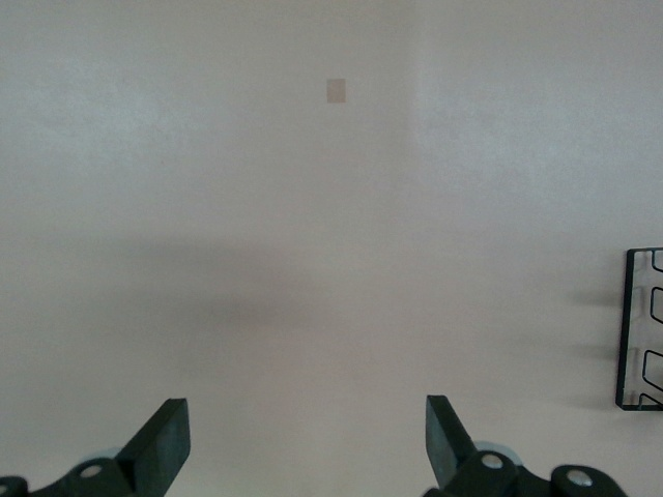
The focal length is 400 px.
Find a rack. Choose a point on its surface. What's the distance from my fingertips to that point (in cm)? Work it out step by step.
Where the fingertips would meet: pixel (309, 404), depth ≈ 16.4 cm
Rack: pixel (640, 344), depth ≈ 54.4 cm
Ahead = object depth - fingertip depth = 54.4 - 16.4 = 38.0 cm
Right of the fingertips ≈ 42.9 cm
Down from the fingertips ≈ 6.3 cm
Straight-line distance = √(ahead² + right² + down²) = √(38.0² + 42.9² + 6.3²) = 57.7 cm
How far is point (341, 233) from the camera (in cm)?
54.4
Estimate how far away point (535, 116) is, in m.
0.507
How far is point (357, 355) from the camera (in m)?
0.570
